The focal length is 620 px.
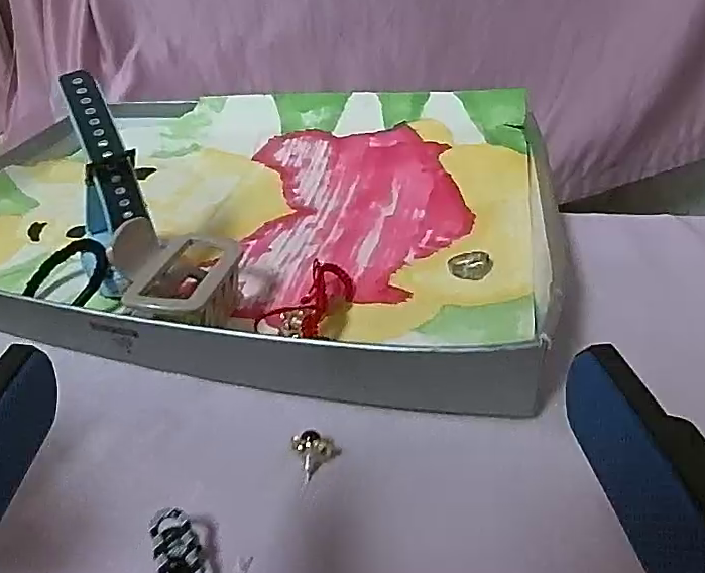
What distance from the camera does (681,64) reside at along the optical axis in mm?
886

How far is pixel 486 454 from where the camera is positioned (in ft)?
0.696

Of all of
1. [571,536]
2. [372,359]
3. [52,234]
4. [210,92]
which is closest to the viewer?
[571,536]

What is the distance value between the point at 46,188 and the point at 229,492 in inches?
11.58

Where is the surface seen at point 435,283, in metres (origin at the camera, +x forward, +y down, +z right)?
(0.292, -0.001, 0.039)

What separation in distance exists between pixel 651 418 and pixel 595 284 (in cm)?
21.6

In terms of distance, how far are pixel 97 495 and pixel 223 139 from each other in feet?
0.975

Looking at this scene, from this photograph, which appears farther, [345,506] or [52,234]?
[52,234]

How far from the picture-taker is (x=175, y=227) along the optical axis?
35.0 centimetres

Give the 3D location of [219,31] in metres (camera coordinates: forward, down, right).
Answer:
(0.964, -0.425, -0.223)

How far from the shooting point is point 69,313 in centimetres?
23.6

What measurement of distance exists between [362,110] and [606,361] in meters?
0.346

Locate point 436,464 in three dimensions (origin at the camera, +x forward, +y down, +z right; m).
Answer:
(0.211, 0.063, 0.030)

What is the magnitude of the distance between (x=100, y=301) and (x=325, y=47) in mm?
816

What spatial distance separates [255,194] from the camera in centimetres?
38.1

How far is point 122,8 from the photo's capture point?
927 mm

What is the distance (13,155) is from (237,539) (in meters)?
0.336

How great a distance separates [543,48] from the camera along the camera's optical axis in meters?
0.944

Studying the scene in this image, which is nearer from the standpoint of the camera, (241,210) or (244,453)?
(244,453)

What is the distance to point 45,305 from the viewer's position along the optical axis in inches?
9.38

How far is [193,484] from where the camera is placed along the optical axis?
8.09 inches

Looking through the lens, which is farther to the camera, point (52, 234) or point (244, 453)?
point (52, 234)

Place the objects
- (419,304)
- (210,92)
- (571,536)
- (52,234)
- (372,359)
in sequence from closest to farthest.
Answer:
(571,536), (372,359), (419,304), (52,234), (210,92)
